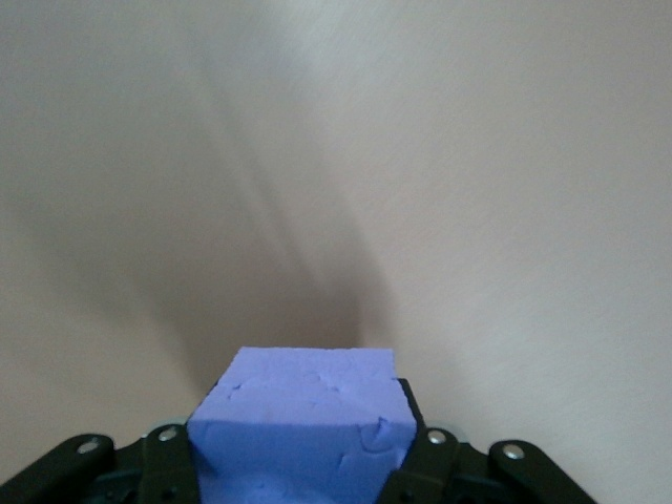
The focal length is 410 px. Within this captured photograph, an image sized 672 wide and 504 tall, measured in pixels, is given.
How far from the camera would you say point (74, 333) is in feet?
0.643

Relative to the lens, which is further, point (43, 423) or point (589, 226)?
point (43, 423)

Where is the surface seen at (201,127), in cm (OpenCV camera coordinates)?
(-6.2, -5.8, 18.3)

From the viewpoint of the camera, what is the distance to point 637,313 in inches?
7.17

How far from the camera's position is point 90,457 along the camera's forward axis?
0.331ft

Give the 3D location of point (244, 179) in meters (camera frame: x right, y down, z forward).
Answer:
(-0.043, -0.035, 0.184)

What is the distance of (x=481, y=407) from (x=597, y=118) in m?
0.139

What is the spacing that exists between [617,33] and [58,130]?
0.251m

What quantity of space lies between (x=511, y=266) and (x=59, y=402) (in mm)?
228

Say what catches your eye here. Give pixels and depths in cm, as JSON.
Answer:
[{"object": "blue-purple block", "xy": [301, 425], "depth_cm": 11.1}]

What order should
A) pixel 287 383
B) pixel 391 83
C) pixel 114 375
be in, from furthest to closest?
pixel 114 375
pixel 391 83
pixel 287 383

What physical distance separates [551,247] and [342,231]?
0.094 meters

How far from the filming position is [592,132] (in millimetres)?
175

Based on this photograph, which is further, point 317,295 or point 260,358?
point 317,295

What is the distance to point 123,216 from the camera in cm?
18.9

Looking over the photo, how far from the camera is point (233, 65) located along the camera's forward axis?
18.0cm

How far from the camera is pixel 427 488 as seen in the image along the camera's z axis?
0.086m

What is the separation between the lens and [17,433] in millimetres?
203
